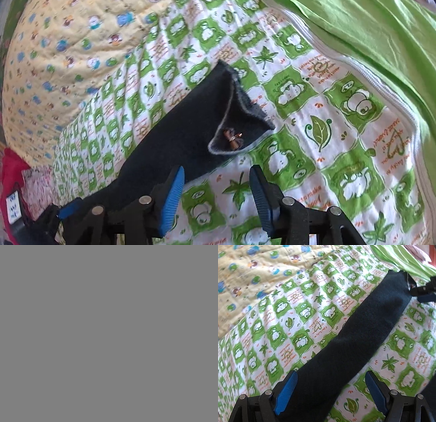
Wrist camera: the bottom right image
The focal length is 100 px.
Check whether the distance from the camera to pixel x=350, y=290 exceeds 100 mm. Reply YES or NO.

YES

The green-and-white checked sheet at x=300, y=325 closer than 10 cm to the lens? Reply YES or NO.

NO

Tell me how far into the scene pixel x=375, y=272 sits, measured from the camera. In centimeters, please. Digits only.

24.4

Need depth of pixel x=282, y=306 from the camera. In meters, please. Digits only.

0.214

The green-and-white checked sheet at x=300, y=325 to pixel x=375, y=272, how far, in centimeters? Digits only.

26.5

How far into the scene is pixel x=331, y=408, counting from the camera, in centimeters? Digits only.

11.9

